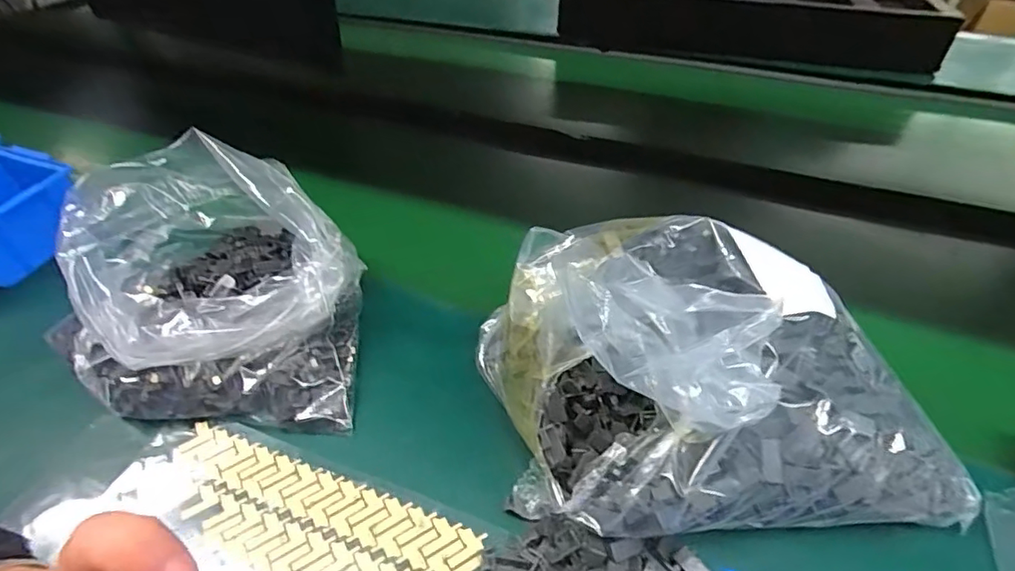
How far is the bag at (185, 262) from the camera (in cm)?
39.1
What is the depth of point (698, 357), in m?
0.253
